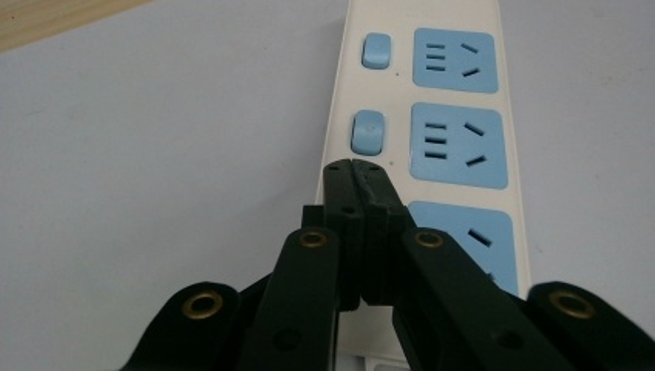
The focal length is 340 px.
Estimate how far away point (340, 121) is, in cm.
12.9
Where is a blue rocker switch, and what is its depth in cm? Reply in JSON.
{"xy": [366, 132], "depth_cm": 12.3}
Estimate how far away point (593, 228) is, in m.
0.138
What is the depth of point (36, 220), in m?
0.146
